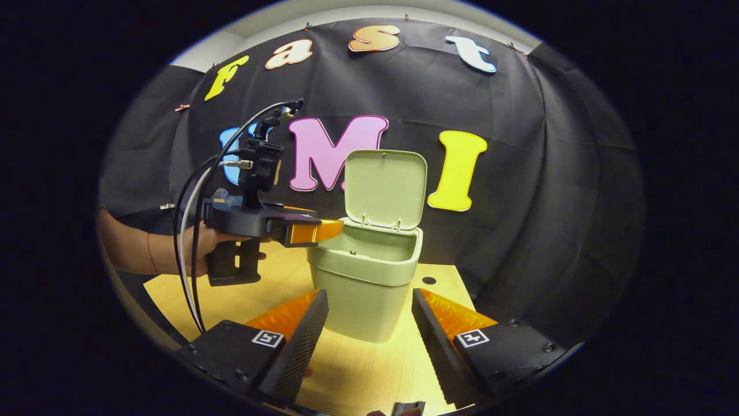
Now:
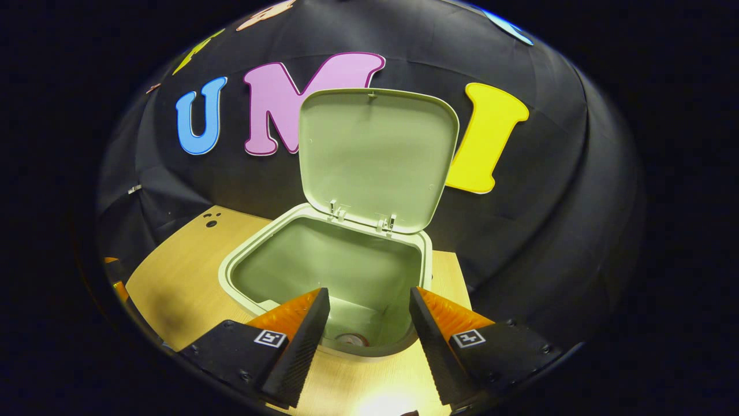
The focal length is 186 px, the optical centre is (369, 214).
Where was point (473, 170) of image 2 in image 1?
[452, 194]
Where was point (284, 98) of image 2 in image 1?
[323, 148]
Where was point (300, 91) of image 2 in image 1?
[334, 144]
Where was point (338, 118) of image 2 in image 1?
[367, 166]
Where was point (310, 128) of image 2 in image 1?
[351, 173]
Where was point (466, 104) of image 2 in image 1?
[441, 148]
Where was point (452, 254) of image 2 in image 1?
[452, 266]
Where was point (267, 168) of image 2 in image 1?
[308, 200]
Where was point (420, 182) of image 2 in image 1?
[411, 197]
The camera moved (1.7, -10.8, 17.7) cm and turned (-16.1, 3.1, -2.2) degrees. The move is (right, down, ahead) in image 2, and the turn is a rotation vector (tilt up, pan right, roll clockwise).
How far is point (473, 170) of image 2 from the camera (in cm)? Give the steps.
Same point in image 1: (452, 194)
Lens distortion: too large to triangulate
Depth by eye ≈ 36.6 cm
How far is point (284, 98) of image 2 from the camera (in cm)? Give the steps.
Same point in image 1: (323, 148)
Lens distortion: too large to triangulate
Depth by eye ≈ 30.6 cm
